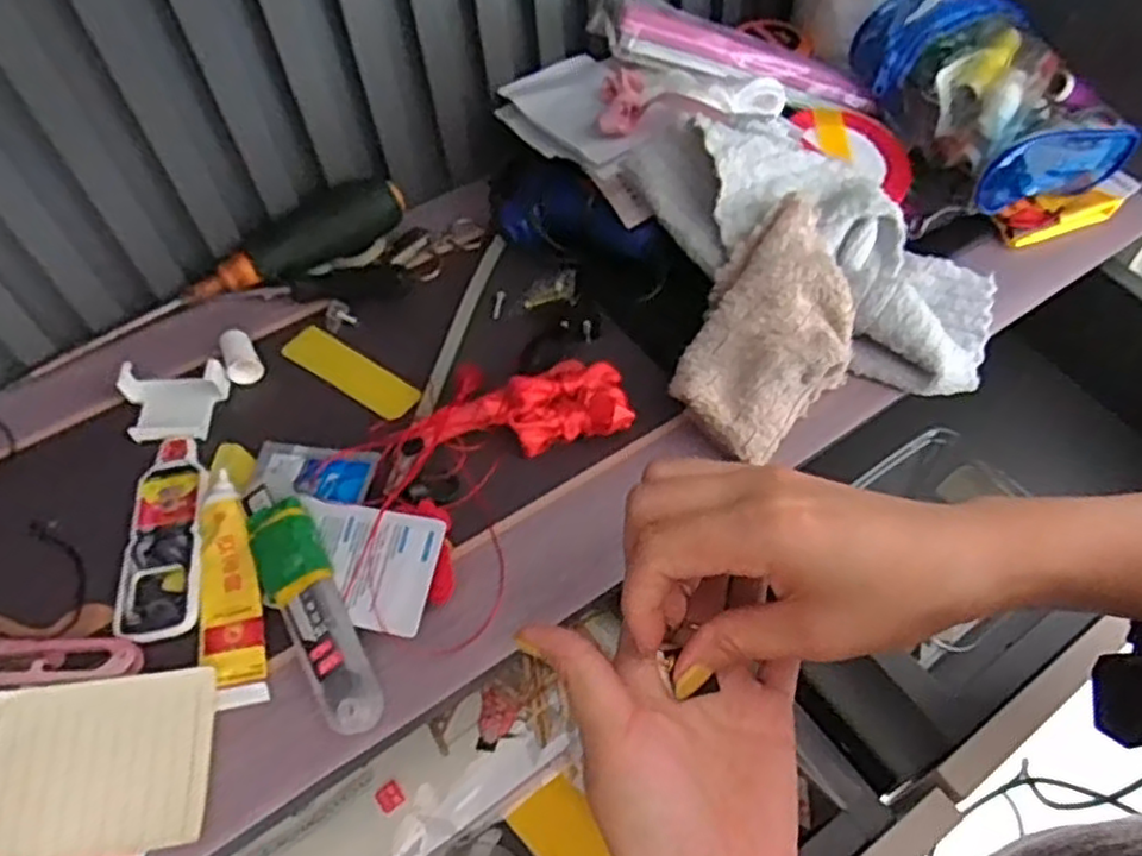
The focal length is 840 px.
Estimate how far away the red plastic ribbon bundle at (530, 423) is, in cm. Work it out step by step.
Edge pixels: (382, 457), (625, 387)
Actual span ≈ 13.3 cm
Span in pixels = √((625 − 382)² + (457 − 387)²) = 253 px
Distance = focal length × actual span / span in pixels = 840 × 13.3 / 253 = 44.2 cm
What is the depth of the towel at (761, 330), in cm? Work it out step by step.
Edge pixels: (838, 265), (694, 420)
Actual span ≈ 11.3 cm
Span in pixels = √((838 − 694)² + (420 − 265)²) = 212 px
Distance = focal length × actual span / span in pixels = 840 × 11.3 / 212 = 44.8 cm
